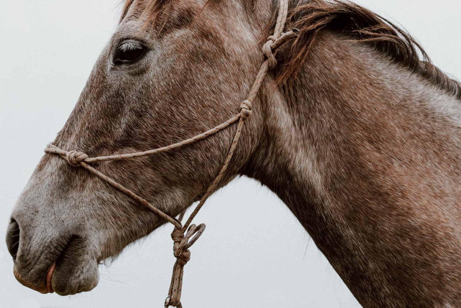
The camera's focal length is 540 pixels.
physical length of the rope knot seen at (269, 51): 2.0 in
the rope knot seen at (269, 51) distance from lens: 31.6 in
